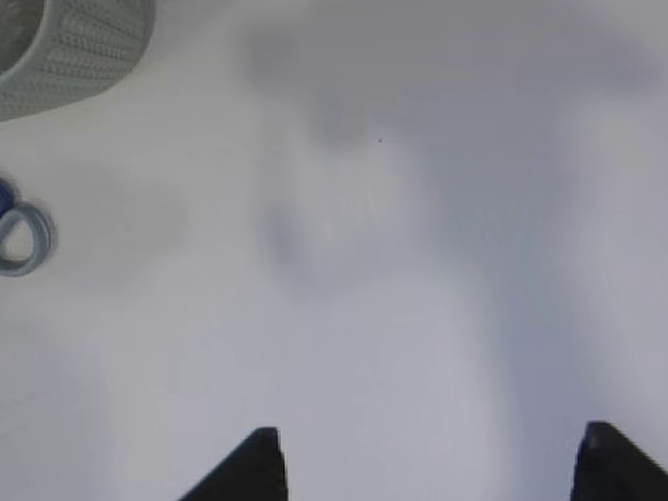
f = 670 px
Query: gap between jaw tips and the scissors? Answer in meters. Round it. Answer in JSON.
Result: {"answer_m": 0.28}
